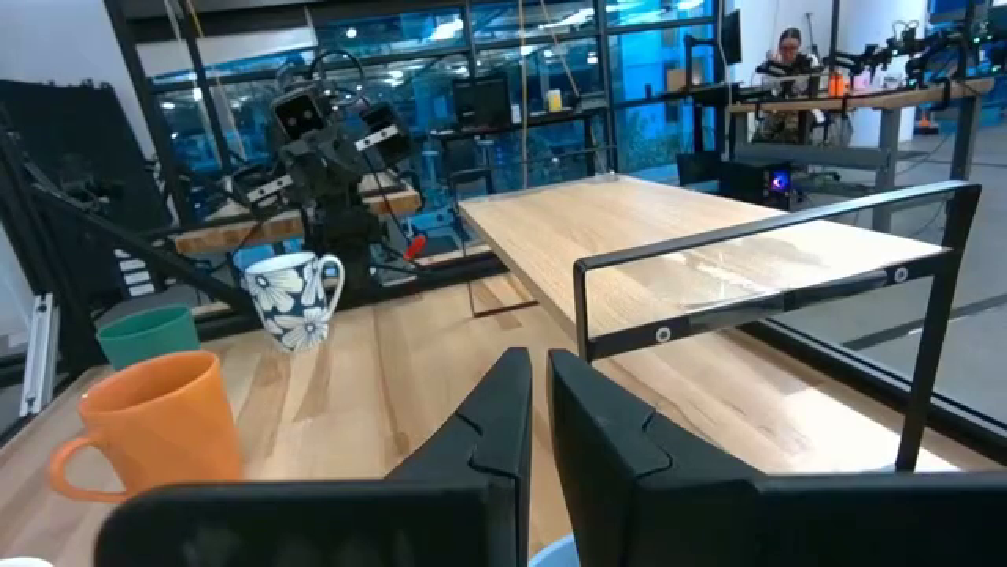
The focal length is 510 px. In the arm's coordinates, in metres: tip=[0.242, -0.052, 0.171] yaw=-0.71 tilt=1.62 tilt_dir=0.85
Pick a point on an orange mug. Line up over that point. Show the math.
Orange mug: at (154, 410)
Where the gripper would land: below the image
Gap right in the image ≈ -0.254 m
Gap up in the image ≈ 0.193 m
Image right, in the arm's axes = (cos(yaw), sin(yaw)) = (cos(-0.71), sin(-0.71)) = (0.758, -0.652)
Image up, in the arm's axes = (-sin(yaw), cos(yaw)) = (0.652, 0.758)
Move = gap right × image right + gap up × image up = -0.254 × (0.758, -0.652) + 0.193 × (0.652, 0.758) = (-0.067, 0.312) m
New position = tip + move = (0.242, -0.052) + (-0.067, 0.312) = (0.175, 0.260) m
Length of the move = √((-0.067)² + 0.312²) = 0.319 m
Lined up to begin with (within 0.02 m)? 0.319 ≥ 0.02, so no
